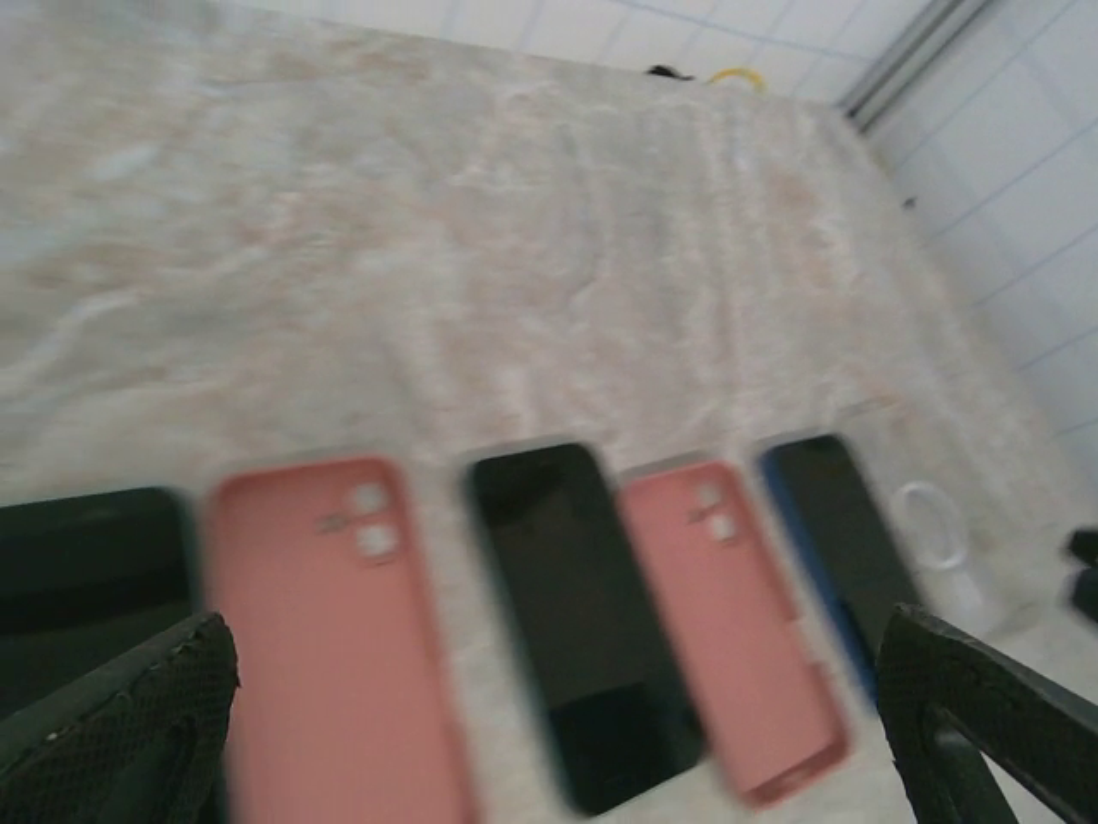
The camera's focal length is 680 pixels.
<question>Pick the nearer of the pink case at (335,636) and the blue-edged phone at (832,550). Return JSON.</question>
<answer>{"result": "pink case"}</answer>
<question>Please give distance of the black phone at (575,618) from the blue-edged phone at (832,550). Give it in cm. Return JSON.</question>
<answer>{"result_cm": 16.0}</answer>
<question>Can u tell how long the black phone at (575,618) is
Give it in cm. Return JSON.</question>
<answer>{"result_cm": 14.5}</answer>
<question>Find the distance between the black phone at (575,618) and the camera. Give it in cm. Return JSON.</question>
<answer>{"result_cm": 27.8}</answer>
